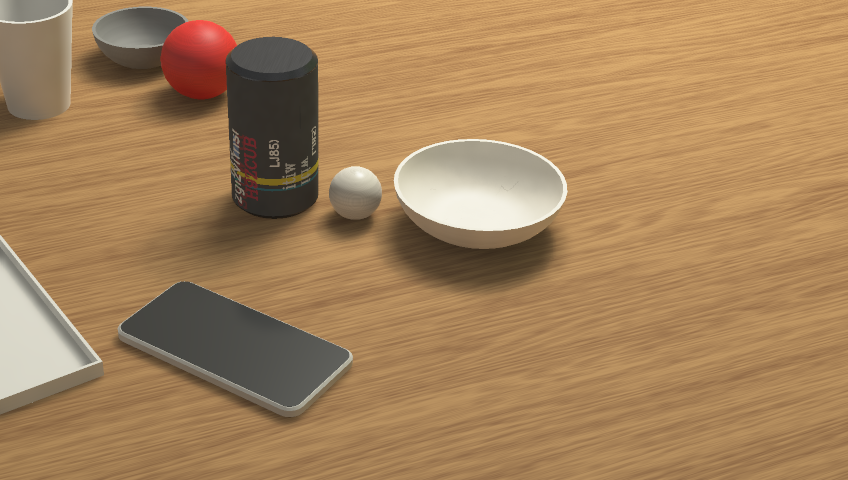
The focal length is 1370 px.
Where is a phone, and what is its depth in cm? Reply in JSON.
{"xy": [237, 348], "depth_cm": 88.5}
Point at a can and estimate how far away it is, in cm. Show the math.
Pixel: (273, 126)
Edges: (271, 37), (273, 218)
Size in the image = sqrt((273 - 271)**2 + (218 - 37)**2) = 181 px
Real size ~ 13.3 cm
Depth = focal length * real size / size in the image = 1370 * 13.3 / 181 = 100.7 cm
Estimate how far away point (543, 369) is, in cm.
89.3
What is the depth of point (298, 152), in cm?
99.8
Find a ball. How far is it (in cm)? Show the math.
Pixel: (197, 59)
Edges: (188, 96), (205, 20)
Size in the image = sqrt((205 - 188)**2 + (96 - 20)**2) = 78 px
Real size ~ 6.5 cm
Depth = focal length * real size / size in the image = 1370 * 6.5 / 78 = 114.2 cm
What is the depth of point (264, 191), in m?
1.009
